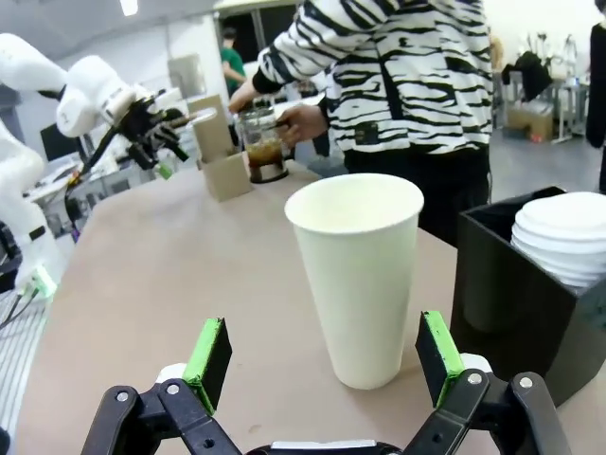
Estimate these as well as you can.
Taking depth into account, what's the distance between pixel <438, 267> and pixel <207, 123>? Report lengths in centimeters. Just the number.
60.2
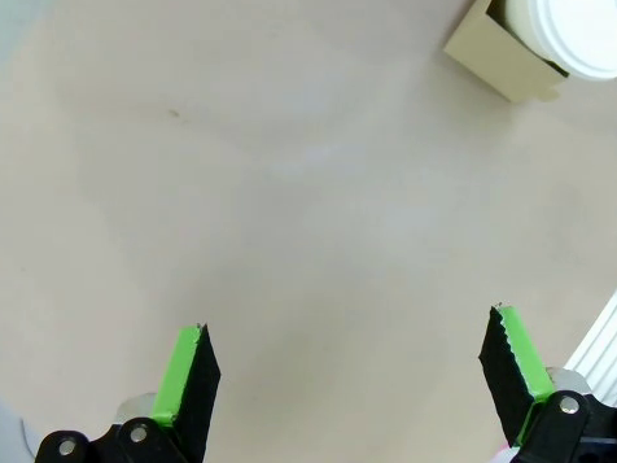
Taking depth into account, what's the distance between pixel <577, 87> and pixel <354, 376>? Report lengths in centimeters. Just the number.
34.9
